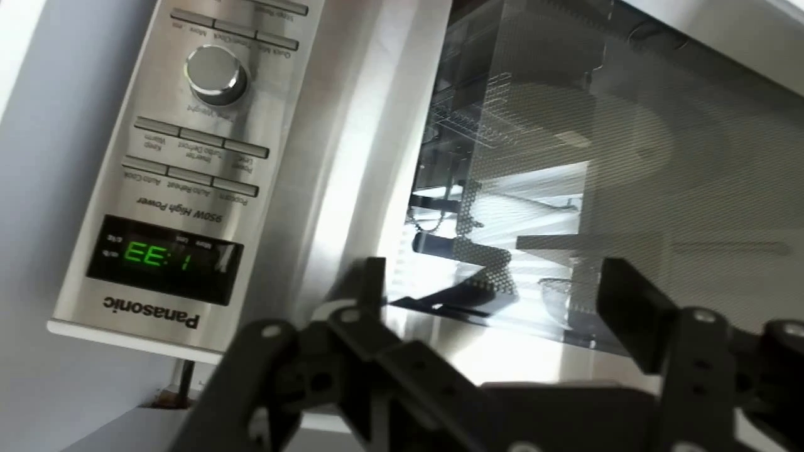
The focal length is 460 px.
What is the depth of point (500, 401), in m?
0.086
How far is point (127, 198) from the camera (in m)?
0.227
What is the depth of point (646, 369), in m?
0.133
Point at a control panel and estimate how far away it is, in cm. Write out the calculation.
Position in the image: (170, 157)
Opposite edges: (108, 146), (272, 189)
Size in pixels = sqrt((272 - 108)**2 + (189 - 146)**2) = 170 px
Physical size ~ 8.3 cm
Distance = focal length * physical size / size in pixels = 460 * 8.3 / 170 = 22.5 cm
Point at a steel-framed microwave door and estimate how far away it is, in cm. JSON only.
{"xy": [352, 126], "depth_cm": 24.6}
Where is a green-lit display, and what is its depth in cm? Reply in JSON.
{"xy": [164, 259], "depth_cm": 22.6}
